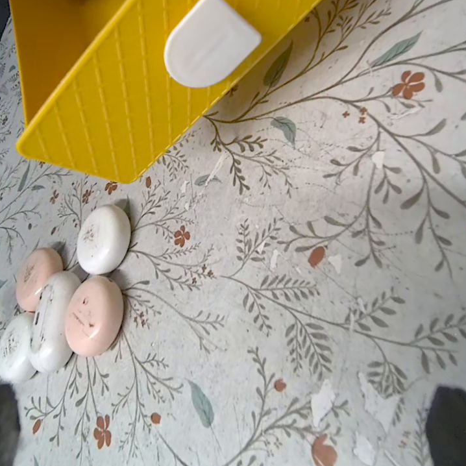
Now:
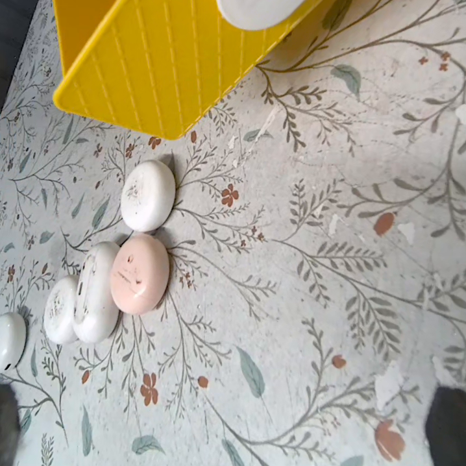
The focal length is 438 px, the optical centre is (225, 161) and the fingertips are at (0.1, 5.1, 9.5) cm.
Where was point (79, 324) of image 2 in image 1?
[36, 353]
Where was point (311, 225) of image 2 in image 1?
[255, 260]
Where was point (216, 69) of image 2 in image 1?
[166, 120]
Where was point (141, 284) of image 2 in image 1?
[94, 327]
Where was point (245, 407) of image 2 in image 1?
[196, 438]
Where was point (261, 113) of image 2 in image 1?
[210, 160]
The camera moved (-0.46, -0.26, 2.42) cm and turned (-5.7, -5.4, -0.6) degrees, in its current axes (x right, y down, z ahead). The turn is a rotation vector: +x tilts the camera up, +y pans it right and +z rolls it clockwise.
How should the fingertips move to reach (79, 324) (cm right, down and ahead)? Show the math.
In image 1: (36, 353)
Lens distortion: small, but non-square pixels can throw off triangulation
Depth by eye ≈ 31.0 cm
Right of the camera ≈ -10.4 cm
Down from the camera ≈ 10.8 cm
Offset = (right, down, depth) - fingertips = (-10.4, 10.8, 31.0) - (0.1, 5.1, 9.5) = (-10.5, 5.7, 21.5) cm
Between the fingers? no
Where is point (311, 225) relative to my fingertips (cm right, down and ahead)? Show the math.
In image 1: (255, 260)
Lens distortion: small
With the camera's turn undone = (255, 260) rotated by (5.7, 5.4, 0.6) degrees = (295, 216)
Disparity in x = 295 - 311 = -16 px
Pixels from centre = 295 - 225 = 70 px
Depth = (focal length · move right - pixels from centre · move ahead) / disparity = (438 · (-0.46) - 70 · 2.42) / (-16) = (-201.48 - 169.4) / (-16) = -370.88 / (-16) = 23.2 cm
Right of the camera ≈ 4.5 cm
Down from the camera ≈ 3.2 cm
Offset = (right, down, depth) - fingertips = (4.5, 3.2, 23.2) - (0.1, 5.1, 9.5) = (4.4, -1.9, 13.7) cm
Between the fingers? no
